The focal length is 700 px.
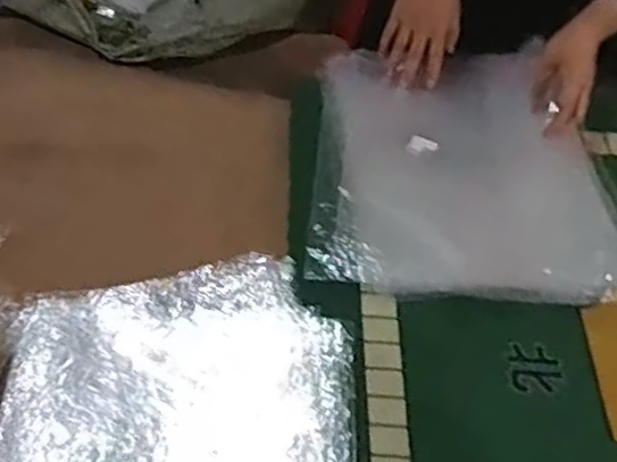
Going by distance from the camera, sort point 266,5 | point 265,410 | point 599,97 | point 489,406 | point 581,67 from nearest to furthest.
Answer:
1. point 265,410
2. point 489,406
3. point 581,67
4. point 266,5
5. point 599,97

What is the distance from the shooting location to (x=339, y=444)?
0.661 m

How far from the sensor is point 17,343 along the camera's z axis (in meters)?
0.706

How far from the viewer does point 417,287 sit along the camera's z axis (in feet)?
2.655

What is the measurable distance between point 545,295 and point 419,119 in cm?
28.5

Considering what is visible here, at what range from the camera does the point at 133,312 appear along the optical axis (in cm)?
73.5

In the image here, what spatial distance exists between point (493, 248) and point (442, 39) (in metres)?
0.312

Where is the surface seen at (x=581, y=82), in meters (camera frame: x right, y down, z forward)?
(0.332, -0.184, 0.922)

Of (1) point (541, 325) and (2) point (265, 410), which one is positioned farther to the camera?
(1) point (541, 325)

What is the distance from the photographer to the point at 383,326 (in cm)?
78.1

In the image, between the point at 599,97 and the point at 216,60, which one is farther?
the point at 599,97

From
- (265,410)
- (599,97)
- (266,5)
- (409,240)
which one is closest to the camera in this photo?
(265,410)

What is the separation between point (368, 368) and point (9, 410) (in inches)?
14.63

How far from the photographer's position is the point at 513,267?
0.830 m

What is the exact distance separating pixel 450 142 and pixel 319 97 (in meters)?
0.183

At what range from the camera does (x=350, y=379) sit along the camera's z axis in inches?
27.89

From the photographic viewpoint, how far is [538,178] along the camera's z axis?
2.908ft

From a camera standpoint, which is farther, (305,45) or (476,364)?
(305,45)

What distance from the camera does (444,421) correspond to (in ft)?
2.451

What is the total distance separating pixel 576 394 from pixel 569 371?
0.024 meters

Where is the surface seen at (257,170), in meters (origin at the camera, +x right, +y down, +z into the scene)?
(-0.070, -0.081, 0.933)

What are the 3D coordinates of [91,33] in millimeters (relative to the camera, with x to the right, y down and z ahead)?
(-319, -292, 997)

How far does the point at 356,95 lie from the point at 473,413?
1.455 ft
